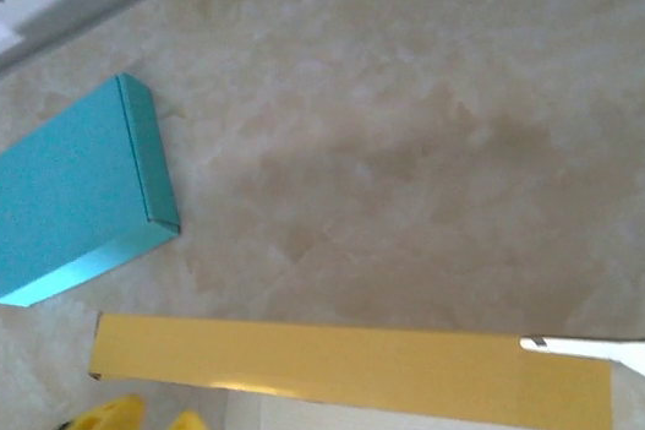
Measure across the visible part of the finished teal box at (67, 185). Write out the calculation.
Actual size ≈ 13.7 cm
Edges: (40, 129), (108, 270)
Size in pixels = √((108 − 40)² + (270 − 129)²) = 157 px
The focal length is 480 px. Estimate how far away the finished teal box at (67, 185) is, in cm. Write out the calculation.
Distance from the camera = focal length × actual size / size in pixels = 480 × 13.7 / 157 = 41.9 cm
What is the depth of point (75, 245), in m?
0.387
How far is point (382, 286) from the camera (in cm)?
31.7
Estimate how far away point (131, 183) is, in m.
0.368
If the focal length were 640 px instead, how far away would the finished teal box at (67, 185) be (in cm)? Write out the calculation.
Distance from the camera = focal length × actual size / size in pixels = 640 × 13.7 / 157 = 55.8 cm
